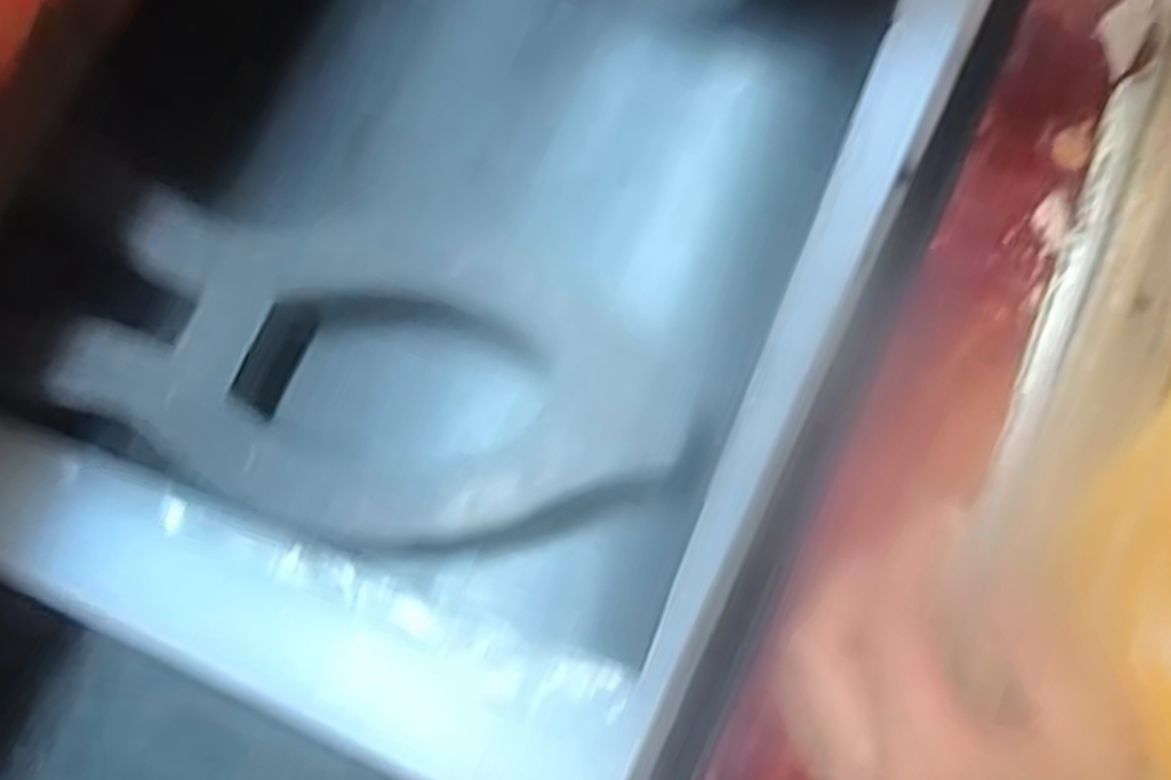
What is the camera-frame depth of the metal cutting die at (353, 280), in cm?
32.2
